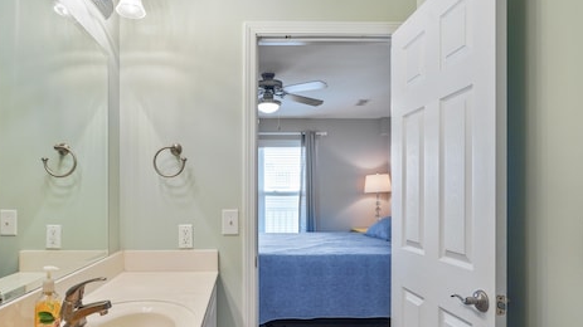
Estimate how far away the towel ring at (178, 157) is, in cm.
161.1
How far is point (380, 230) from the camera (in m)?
3.663
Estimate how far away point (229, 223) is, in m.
1.623
